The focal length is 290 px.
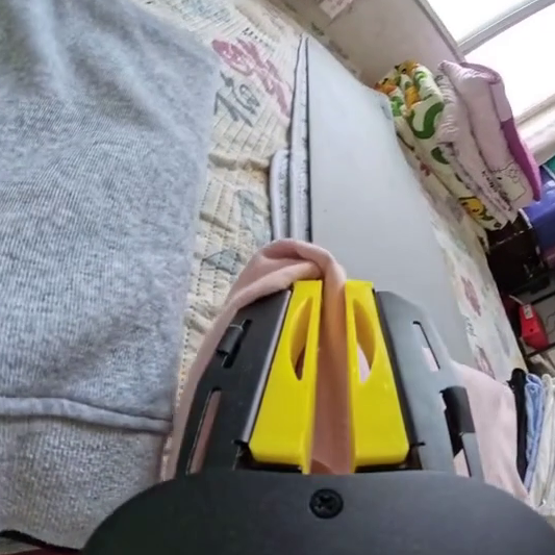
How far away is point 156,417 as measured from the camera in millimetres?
158

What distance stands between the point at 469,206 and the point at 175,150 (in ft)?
6.503

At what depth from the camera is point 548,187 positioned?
172.9 centimetres

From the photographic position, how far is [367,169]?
0.717 metres

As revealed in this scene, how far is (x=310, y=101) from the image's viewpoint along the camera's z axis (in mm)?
688

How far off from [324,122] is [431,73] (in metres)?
1.424

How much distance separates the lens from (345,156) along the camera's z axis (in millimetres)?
653

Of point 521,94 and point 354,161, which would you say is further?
point 521,94

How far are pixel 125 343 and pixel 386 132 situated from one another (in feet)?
4.439

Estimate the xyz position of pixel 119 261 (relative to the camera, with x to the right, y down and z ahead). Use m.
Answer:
(-0.087, -0.008, 0.149)

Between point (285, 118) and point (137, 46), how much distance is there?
1.343 ft

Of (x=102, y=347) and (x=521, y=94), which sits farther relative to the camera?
(x=521, y=94)

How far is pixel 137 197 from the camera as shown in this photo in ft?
0.570

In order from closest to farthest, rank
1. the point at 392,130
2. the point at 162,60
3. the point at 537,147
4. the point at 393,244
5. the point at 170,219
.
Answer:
the point at 170,219, the point at 162,60, the point at 393,244, the point at 392,130, the point at 537,147

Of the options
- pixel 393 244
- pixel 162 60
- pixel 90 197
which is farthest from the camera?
pixel 393 244

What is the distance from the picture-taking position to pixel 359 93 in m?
1.247

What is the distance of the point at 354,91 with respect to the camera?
1.176 meters

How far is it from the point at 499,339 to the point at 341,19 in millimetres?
2286

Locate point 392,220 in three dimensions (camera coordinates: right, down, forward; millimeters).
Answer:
(275, -140, 664)

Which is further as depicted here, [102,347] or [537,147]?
[537,147]

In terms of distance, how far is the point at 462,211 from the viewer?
1650mm

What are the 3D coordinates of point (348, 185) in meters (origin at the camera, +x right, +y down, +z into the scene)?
(0.144, -0.193, 0.582)

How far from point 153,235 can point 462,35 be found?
289.2cm
